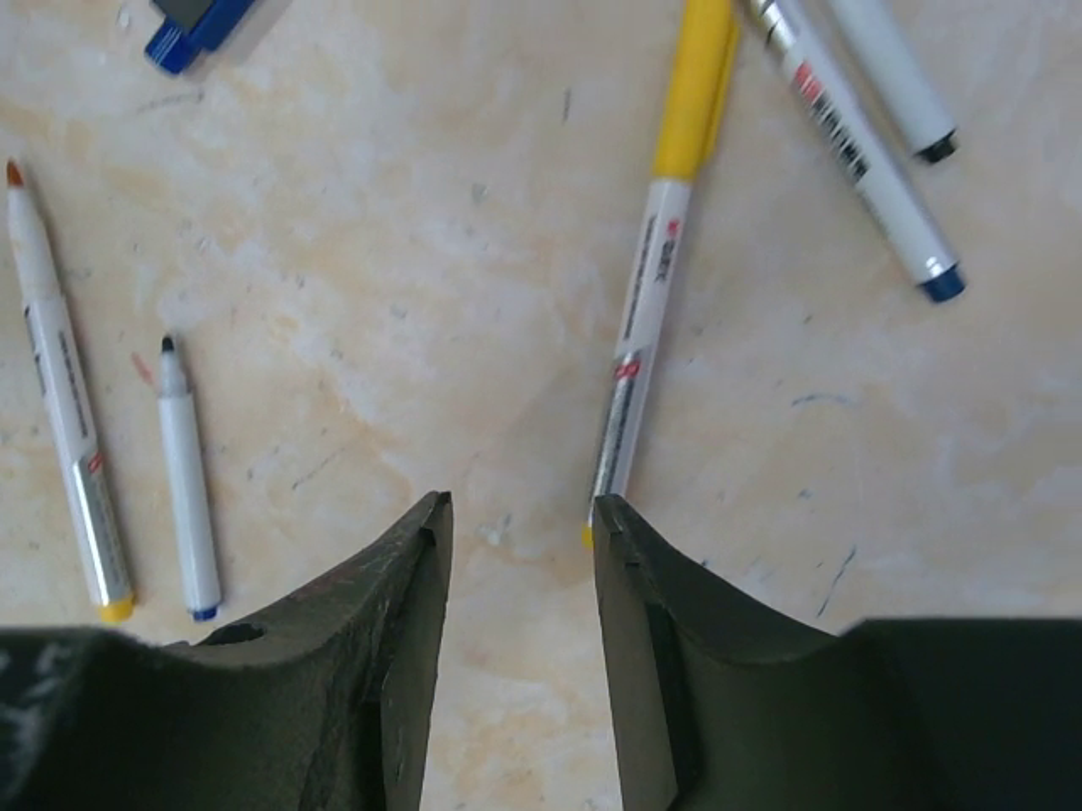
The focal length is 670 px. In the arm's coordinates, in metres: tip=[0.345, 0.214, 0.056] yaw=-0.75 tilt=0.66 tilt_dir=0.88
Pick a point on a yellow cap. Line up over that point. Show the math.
Yellow cap: at (704, 58)
Where the gripper would land: (533, 451)
Offset right in the picture ~ 0.040 m
Offset up in the picture ~ 0.099 m
Picture right, in the arm's axes = (cos(yaw), sin(yaw)) = (cos(-0.75), sin(-0.75)) = (0.732, -0.682)
Picture up, in the arm's axes = (-sin(yaw), cos(yaw)) = (0.682, 0.732)
Move = offset right * picture right + offset up * picture up = 0.040 * (0.732, -0.682) + 0.099 * (0.682, 0.732) = (0.097, 0.045) m
Target = tip + move = (0.345, 0.214) + (0.097, 0.045) = (0.442, 0.259) m
Length of the move = sqrt(0.097**2 + 0.045**2) = 0.107 m
Lined up to begin with (within 0.02 m)? 0.107 >= 0.02, so no
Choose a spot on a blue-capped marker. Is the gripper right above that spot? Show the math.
Blue-capped marker: at (196, 26)
Where the gripper would land: (533, 451)
Offset right in the picture ~ -0.080 m
Offset up in the picture ~ 0.107 m
Picture right, in the arm's axes = (cos(yaw), sin(yaw)) = (cos(-0.75), sin(-0.75)) = (0.732, -0.682)
Picture up, in the arm's axes = (-sin(yaw), cos(yaw)) = (0.682, 0.732)
Move = offset right * picture right + offset up * picture up = -0.080 * (0.732, -0.682) + 0.107 * (0.682, 0.732) = (0.014, 0.133) m
Target = tip + move = (0.345, 0.214) + (0.014, 0.133) = (0.359, 0.347) m
Length of the move = sqrt(0.014**2 + 0.133**2) = 0.134 m
Lined up (within 0.02 m)? 0.134 >= 0.02, so no
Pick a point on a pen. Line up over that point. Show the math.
Pen: at (61, 381)
Where the gripper would land: (533, 451)
Offset right in the picture ~ -0.133 m
Offset up in the picture ~ 0.020 m
Picture right, in the arm's axes = (cos(yaw), sin(yaw)) = (cos(-0.75), sin(-0.75)) = (0.732, -0.682)
Picture up, in the arm's axes = (-sin(yaw), cos(yaw)) = (0.682, 0.732)
Move = offset right * picture right + offset up * picture up = -0.133 * (0.732, -0.682) + 0.020 * (0.682, 0.732) = (-0.084, 0.105) m
Target = tip + move = (0.345, 0.214) + (-0.084, 0.105) = (0.261, 0.319) m
Length of the move = sqrt((-0.084)**2 + 0.105**2) = 0.134 m
Lined up to begin with (within 0.02 m)? 0.134 >= 0.02, so no
